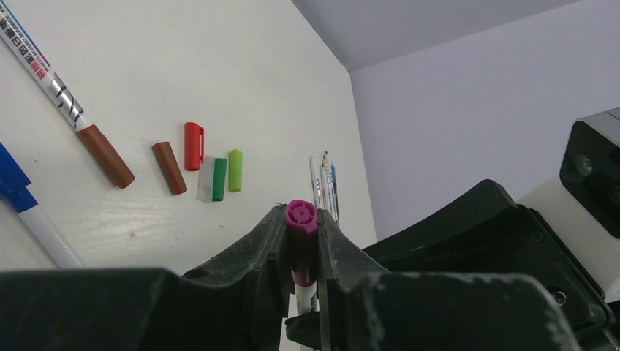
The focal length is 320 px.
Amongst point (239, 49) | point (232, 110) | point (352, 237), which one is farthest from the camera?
point (352, 237)

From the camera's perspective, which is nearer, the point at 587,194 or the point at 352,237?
the point at 587,194

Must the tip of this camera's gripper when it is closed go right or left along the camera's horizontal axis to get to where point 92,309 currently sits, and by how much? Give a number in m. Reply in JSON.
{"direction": "left", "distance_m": 0.017}

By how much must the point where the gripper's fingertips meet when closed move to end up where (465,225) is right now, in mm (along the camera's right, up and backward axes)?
(79, -6, -5)

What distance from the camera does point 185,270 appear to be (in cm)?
24.3

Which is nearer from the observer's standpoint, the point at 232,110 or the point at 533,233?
the point at 533,233

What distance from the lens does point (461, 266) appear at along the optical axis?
0.16 metres

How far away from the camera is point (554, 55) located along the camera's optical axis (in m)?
0.74

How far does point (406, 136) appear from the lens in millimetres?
847

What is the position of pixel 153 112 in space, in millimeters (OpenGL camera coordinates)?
(-124, 51, -242)

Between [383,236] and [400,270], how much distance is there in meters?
0.70

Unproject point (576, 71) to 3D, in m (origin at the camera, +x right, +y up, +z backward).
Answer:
(0.603, 0.248, -0.721)

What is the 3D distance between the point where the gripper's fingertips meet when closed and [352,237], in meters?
0.50

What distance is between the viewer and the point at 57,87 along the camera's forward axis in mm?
174

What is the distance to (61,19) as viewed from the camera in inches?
7.51

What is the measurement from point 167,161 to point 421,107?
2.444ft

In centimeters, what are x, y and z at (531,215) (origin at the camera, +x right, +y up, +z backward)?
(10.1, -1.7, -14.6)

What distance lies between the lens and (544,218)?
14.7cm

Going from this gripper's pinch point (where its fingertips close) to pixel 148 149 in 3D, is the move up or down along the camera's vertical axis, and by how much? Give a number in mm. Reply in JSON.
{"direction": "up", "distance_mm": 38}

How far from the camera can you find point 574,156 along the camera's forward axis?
13.6cm

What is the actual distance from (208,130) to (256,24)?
0.21 m

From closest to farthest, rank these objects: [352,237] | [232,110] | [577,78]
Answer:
[232,110] < [352,237] < [577,78]

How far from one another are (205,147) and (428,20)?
679mm

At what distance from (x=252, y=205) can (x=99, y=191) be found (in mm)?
163

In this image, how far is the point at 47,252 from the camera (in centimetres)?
16.3

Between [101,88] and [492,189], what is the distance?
24.3cm

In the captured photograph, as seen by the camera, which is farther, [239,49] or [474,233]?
[239,49]
